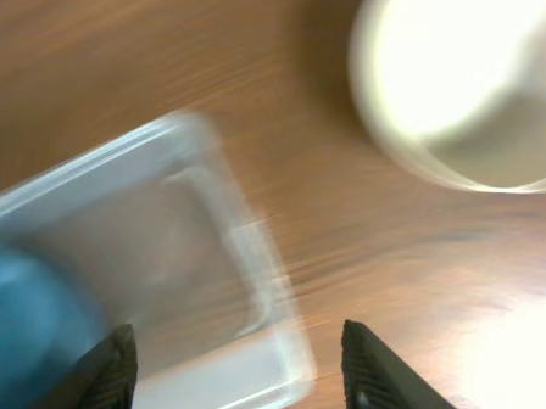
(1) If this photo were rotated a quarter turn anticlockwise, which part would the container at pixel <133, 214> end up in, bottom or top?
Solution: Bottom
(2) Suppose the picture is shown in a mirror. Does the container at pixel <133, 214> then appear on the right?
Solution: Yes
